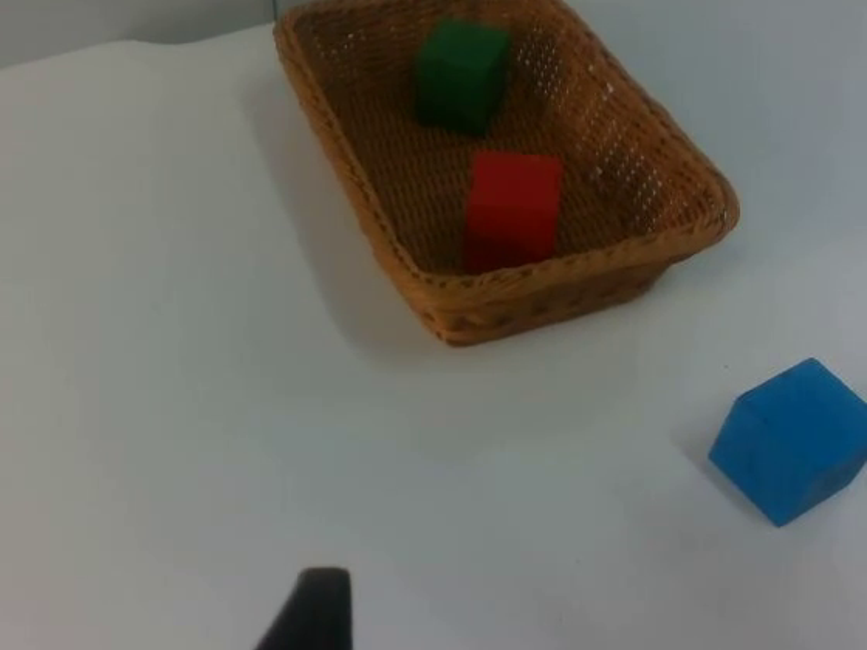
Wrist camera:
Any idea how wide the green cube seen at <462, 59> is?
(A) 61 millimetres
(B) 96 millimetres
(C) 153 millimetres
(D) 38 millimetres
A
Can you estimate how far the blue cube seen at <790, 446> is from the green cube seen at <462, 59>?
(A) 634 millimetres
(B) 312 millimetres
B
